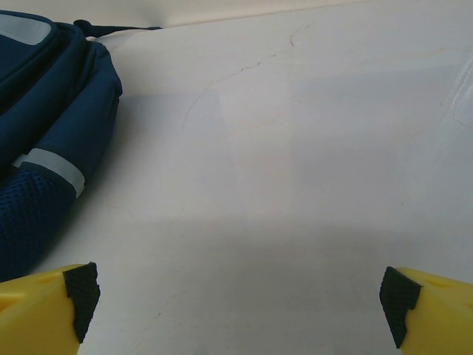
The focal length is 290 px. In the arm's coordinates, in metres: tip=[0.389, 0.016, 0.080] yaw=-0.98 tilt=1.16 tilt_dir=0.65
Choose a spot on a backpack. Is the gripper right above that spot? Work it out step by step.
Backpack: at (61, 86)
Where the gripper would land: (255, 328)
Error right in the image ~ -0.127 m
Error up in the image ~ 0.144 m
Image right, in the arm's axes = (cos(yaw), sin(yaw)) = (cos(-0.98), sin(-0.98)) = (0.557, -0.830)
Image up, in the arm's axes = (-sin(yaw), cos(yaw)) = (0.830, 0.557)
Move = error right * image right + error up * image up = -0.127 * (0.557, -0.830) + 0.144 * (0.830, 0.557) = (0.049, 0.186) m
New position = tip + move = (0.389, 0.016) + (0.049, 0.186) = (0.438, 0.202) m
Length of the move = sqrt(0.049**2 + 0.186**2) = 0.192 m
Lined up (within 0.02 m)? 0.192 >= 0.02, so no
